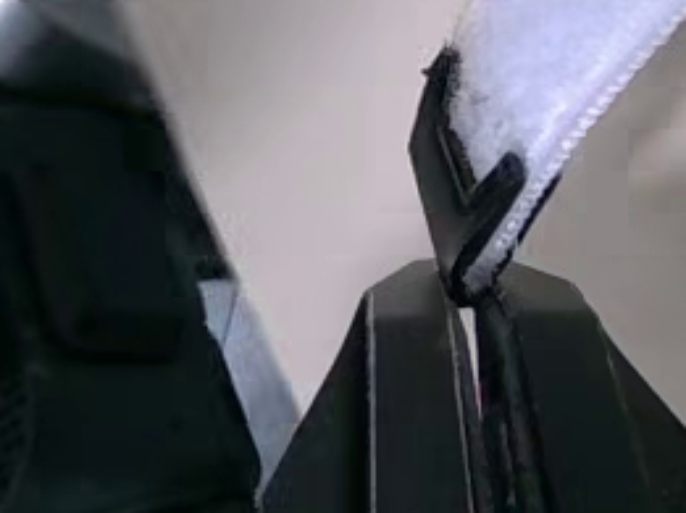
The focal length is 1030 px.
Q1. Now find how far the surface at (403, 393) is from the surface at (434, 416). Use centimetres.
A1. ~0.3 centimeters

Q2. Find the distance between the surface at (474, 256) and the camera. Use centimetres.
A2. ~8.3 centimeters

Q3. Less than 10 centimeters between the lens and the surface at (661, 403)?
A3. yes

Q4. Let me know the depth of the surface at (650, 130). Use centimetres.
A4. ~11.1 centimeters

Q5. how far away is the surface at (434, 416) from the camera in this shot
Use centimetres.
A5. ~7.2 centimeters

